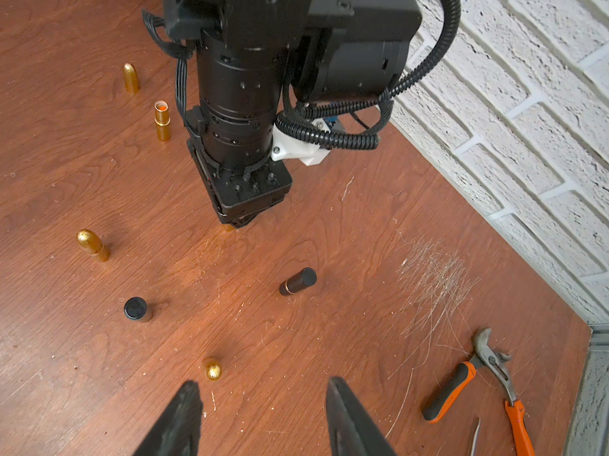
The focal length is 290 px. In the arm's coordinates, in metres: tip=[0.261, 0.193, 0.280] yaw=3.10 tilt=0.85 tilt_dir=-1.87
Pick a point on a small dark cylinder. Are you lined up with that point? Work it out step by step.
Small dark cylinder: at (305, 277)
Spot straight below the gripper: (209, 363)
Gap right in the image: about 0.097 m
Gap up in the image: about 0.084 m
Image right, in the arm's axes = (cos(yaw), sin(yaw)) = (cos(3.10), sin(3.10)) = (-0.999, 0.042)
Image up, in the arm's axes = (-sin(yaw), cos(yaw)) = (-0.042, -0.999)
Move = gap right * image right + gap up * image up = 0.097 * (-0.999, 0.042) + 0.084 * (-0.042, -0.999) = (-0.100, -0.080) m
Target = tip + move = (0.261, 0.193) + (-0.100, -0.080) = (0.161, 0.113) m
Distance to move = sqrt((-0.100)^2 + (-0.080)^2) = 0.128 m
Lined up (within 0.02 m)? 0.128 >= 0.02, so no
